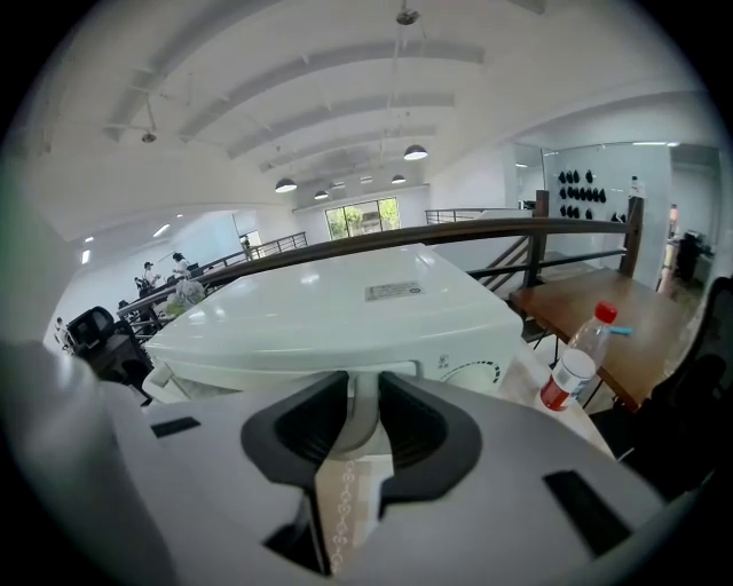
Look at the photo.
In this picture, how far from the camera is the point at [217, 347]? Reply in plain English. -> From the viewpoint of this photo, the point at [217, 347] is 11.1 cm away.
distance camera the point at [292, 327]
Reply in plain English. -> From the viewpoint of this photo, the point at [292, 327] is 11.7 cm away.
what depth is the point at [459, 321] at
Reply in plain English. -> The distance from the camera to the point at [459, 321] comes out to 10.1 cm.
the pale door handle at [363, 394] further from lens than the point at [352, 133]
Reply YES or NO. -> NO
Looking at this photo, what's the depth of the point at [415, 373]? Reply in plain English. -> The depth of the point at [415, 373] is 10.1 cm.
